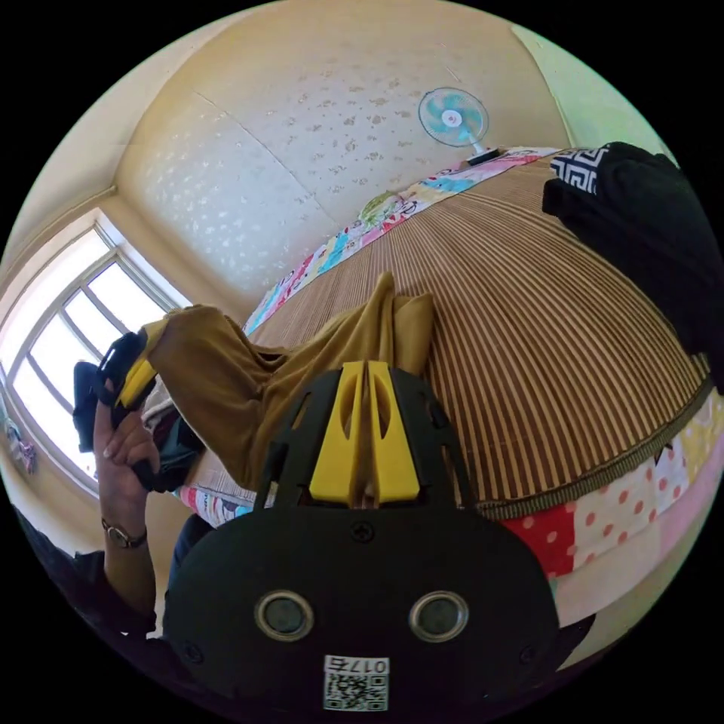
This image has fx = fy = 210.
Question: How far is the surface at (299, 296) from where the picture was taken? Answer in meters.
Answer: The surface at (299, 296) sits about 0.80 meters away.

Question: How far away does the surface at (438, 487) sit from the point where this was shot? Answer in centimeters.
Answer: Depth: 6 centimeters.

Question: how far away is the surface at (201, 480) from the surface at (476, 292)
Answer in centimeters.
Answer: Just about 69 centimeters.

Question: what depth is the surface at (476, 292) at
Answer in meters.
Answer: The camera is 0.22 meters from the surface at (476, 292).

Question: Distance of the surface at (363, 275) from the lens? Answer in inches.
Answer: 19 inches from the camera.

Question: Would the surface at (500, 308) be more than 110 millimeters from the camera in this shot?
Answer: Yep

